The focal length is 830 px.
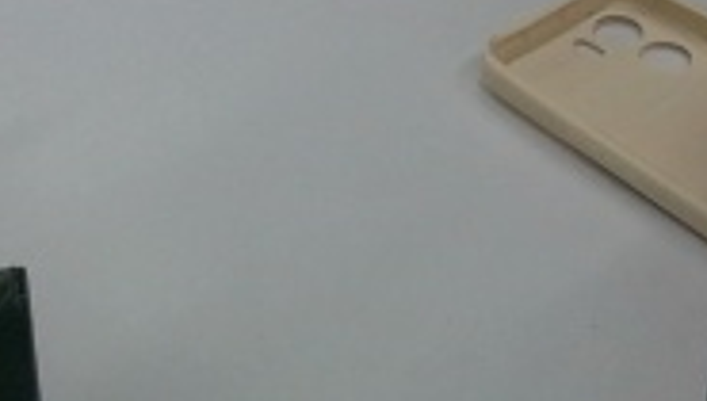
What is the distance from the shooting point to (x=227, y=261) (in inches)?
9.52

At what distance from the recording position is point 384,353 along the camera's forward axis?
0.715 feet

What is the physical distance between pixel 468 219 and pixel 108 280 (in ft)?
0.355

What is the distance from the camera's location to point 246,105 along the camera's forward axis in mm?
293

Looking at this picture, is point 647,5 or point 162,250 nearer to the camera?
point 162,250

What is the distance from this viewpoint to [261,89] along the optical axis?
300 mm

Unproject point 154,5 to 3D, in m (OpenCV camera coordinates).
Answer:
(-0.082, -0.080, 0.342)

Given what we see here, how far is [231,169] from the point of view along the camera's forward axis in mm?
270

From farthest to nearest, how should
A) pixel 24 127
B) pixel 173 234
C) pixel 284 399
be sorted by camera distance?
pixel 24 127
pixel 173 234
pixel 284 399

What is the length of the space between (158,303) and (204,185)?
4.9 cm

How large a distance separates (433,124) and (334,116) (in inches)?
1.34

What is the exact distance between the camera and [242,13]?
1.100 feet

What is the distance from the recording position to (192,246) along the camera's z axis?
24.6cm

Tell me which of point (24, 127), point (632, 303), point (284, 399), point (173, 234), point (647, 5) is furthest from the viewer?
point (647, 5)

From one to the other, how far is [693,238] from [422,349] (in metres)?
0.089

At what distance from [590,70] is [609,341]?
0.115m

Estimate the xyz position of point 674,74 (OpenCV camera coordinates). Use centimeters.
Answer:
(11.1, -4.3, 29.6)

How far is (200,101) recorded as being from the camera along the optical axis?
0.970ft

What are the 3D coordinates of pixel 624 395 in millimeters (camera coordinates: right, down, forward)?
(68, 49, 209)

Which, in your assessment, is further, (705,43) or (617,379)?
(705,43)

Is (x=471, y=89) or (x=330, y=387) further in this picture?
(x=471, y=89)

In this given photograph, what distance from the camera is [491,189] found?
26.2 centimetres

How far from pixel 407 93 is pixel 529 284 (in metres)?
0.092
